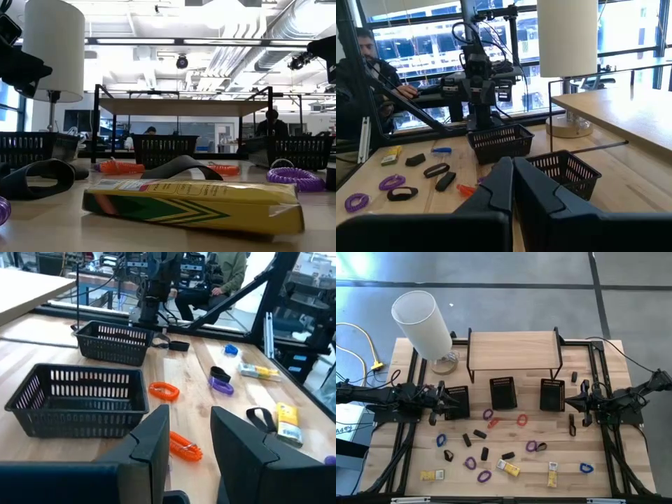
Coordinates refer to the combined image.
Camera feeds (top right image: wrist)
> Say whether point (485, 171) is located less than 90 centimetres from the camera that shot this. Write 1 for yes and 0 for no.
1
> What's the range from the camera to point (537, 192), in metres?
Around 0.071 metres.
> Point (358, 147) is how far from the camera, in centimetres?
Looks like 70.3 centimetres.
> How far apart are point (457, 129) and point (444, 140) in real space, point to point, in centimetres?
I get 6.9 centimetres.
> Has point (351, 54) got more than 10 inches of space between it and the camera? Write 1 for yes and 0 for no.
1
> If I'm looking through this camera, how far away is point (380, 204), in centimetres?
Around 40.4 centimetres.
